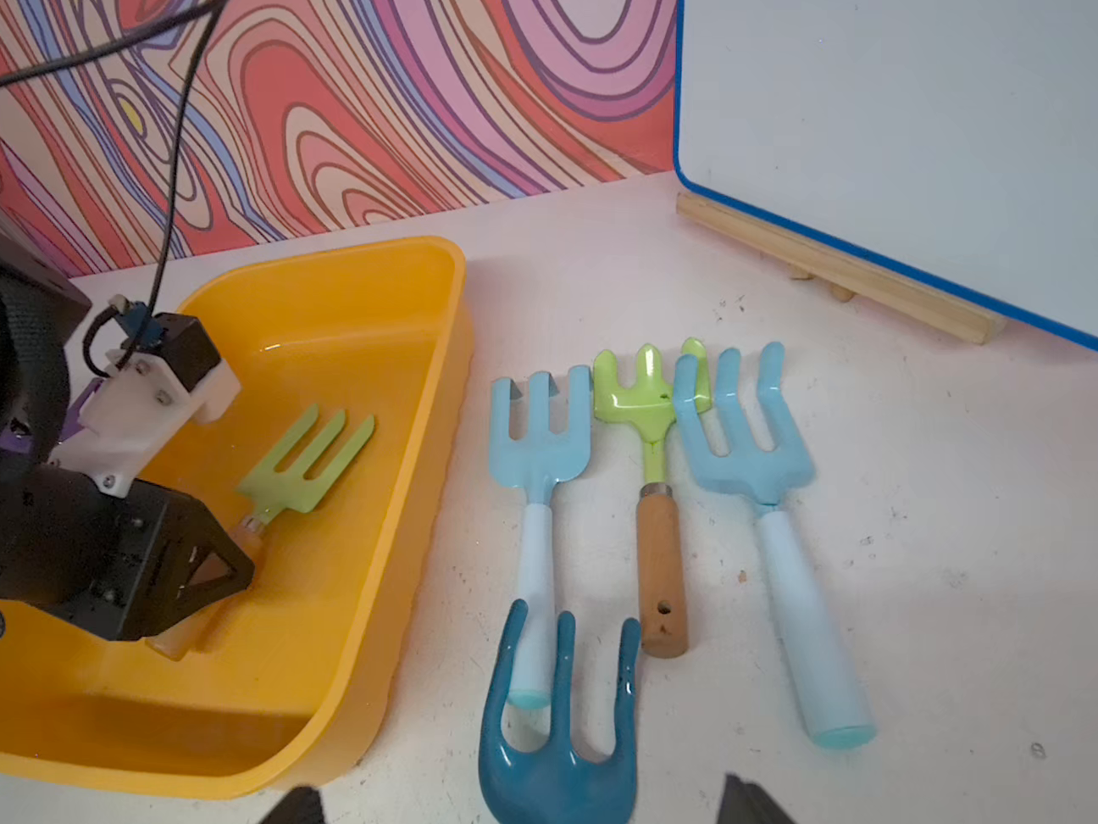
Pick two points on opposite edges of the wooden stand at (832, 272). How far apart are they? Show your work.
Real span ≈ 21.9 cm
Endpoints: (677, 211), (992, 336)
Span in the image = √((992 - 677)² + (336 - 211)²) = 339 px
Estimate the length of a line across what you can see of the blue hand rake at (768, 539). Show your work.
Real span ≈ 20.6 cm
Endpoints: (721, 354), (822, 747)
Span in the image = √((822 - 721)² + (747 - 354)²) = 406 px
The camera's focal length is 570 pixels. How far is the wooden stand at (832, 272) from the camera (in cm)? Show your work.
Depth = focal length × real span / span in the image = 570 × 21.9 / 339 = 36.8 cm
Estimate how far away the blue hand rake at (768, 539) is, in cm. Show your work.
Depth = focal length × real span / span in the image = 570 × 20.6 / 406 = 28.9 cm
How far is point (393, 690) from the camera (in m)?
0.31
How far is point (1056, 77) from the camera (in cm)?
23.4
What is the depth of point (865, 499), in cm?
30.3
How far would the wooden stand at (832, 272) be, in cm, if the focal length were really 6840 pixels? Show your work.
Depth = focal length × real span / span in the image = 6840 × 21.9 / 339 = 441.9 cm
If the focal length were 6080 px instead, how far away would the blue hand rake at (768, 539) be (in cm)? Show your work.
Depth = focal length × real span / span in the image = 6080 × 20.6 / 406 = 308.5 cm
